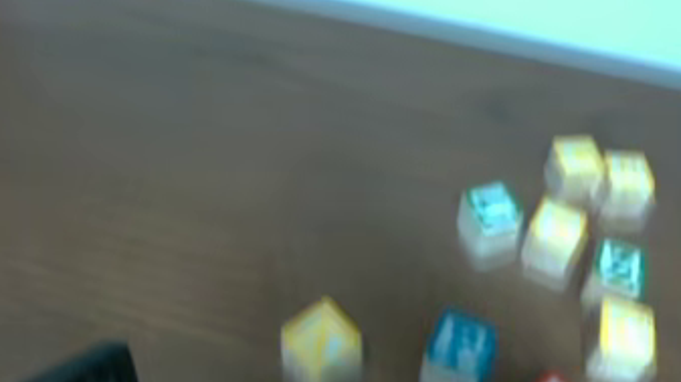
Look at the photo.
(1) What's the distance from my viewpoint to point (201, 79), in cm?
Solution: 52.8cm.
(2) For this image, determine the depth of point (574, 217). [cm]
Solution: 39.2cm.
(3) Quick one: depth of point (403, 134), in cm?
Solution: 48.8cm.
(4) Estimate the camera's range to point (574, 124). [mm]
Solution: 501mm.
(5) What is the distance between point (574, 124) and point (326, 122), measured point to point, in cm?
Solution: 19.6cm.
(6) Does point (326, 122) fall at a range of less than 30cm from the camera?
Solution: No.
